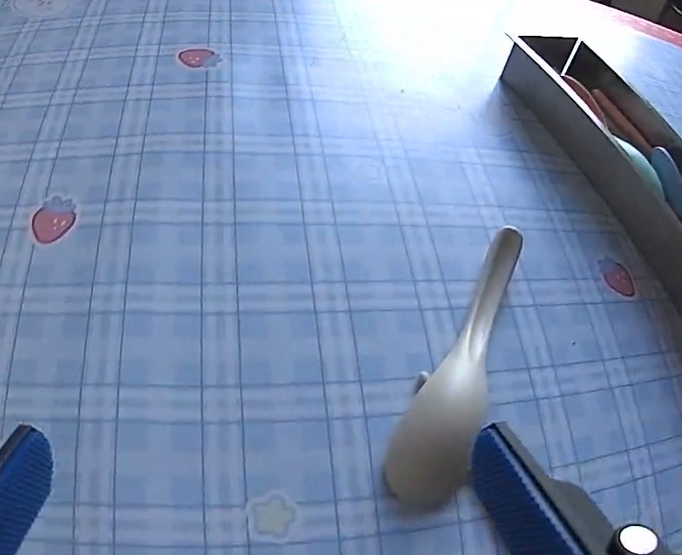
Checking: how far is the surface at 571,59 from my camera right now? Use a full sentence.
In camera coordinates, the surface at 571,59 has a depth of 405 mm.
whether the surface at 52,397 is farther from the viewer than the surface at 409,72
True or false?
false
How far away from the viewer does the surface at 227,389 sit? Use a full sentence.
The surface at 227,389 has a depth from the camera of 214 mm.
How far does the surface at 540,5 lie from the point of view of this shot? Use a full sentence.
The surface at 540,5 appears at a camera distance of 511 mm.
